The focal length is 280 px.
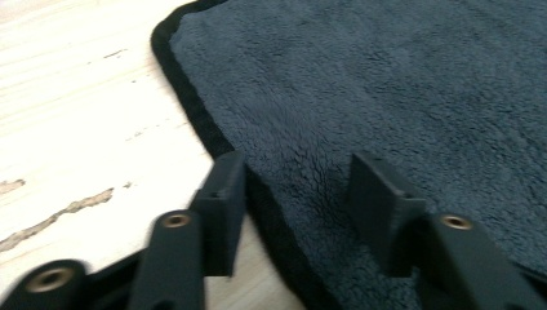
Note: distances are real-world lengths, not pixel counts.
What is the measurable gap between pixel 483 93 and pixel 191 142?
14.5cm

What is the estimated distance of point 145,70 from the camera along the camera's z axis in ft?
0.487

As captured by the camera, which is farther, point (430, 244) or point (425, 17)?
point (425, 17)

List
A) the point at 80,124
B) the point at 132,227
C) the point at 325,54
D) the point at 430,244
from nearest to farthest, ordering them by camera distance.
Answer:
the point at 430,244 < the point at 132,227 < the point at 80,124 < the point at 325,54

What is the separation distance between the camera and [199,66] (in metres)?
0.149

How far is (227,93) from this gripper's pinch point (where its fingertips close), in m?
0.057

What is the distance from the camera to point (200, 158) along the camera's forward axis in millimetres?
122

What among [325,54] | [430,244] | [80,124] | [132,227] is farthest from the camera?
[325,54]

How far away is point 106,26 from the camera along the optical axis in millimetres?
167

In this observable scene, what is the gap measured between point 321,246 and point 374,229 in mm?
30

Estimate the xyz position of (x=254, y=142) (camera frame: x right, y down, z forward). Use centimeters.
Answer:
(-0.8, -0.6, 12.6)

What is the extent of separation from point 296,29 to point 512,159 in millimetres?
127

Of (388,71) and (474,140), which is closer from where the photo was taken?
(474,140)

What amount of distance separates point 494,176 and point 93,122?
180 mm

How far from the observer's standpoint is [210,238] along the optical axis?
0.069 metres

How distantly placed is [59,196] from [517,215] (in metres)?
0.182

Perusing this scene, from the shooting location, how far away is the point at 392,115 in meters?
0.133

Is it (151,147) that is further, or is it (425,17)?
(425,17)

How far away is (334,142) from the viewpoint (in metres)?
0.125

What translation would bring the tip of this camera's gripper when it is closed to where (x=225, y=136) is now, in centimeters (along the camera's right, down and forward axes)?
(-3.2, -1.6, 1.4)

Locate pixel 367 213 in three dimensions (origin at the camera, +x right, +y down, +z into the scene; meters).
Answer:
(0.027, 0.017, 0.082)

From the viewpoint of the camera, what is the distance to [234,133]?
12.8 cm

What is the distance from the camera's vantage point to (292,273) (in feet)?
0.322

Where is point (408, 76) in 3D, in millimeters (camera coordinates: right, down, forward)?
(70, -41, 145)

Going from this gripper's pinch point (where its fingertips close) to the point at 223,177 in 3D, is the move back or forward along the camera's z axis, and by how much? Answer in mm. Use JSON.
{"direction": "back", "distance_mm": 34}

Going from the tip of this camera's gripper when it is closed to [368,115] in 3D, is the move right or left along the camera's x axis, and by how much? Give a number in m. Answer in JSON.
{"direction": "right", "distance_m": 0.035}

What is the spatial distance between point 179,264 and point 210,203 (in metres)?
0.018
